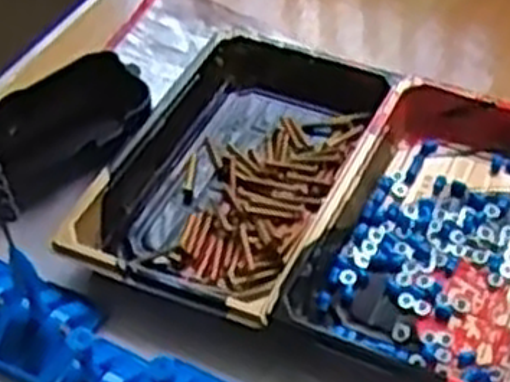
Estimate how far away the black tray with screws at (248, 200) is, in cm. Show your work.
Edge pixels: (297, 46), (151, 293)
True size ≈ 13.9 cm
Size in pixels = √((297 - 151)² + (293 - 46)²) = 287 px
Focal length ≈ 1020 px
Depth = focal length × true size / size in pixels = 1020 × 13.9 / 287 = 49.4 cm
